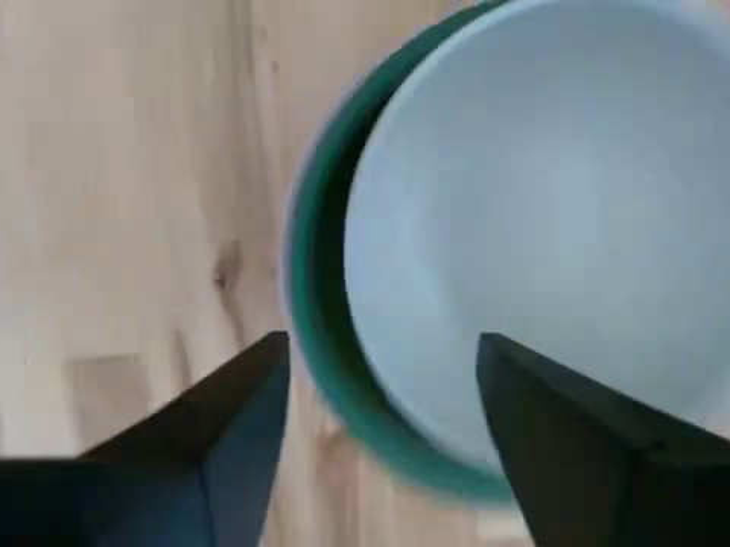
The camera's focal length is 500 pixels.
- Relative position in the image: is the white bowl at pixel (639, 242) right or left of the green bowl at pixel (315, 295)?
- right
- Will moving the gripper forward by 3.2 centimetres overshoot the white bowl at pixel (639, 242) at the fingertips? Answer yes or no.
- no
